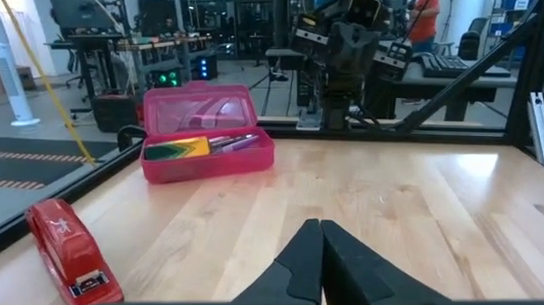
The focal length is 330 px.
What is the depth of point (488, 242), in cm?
36.1
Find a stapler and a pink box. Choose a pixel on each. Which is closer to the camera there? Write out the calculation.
Stapler: at (88, 287), depth ~ 28.2 cm
Pink box: at (197, 109), depth ~ 65.8 cm
Compare the depths: 28.2 < 65.8
Answer: stapler
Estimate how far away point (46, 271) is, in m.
0.327
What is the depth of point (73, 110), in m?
4.092
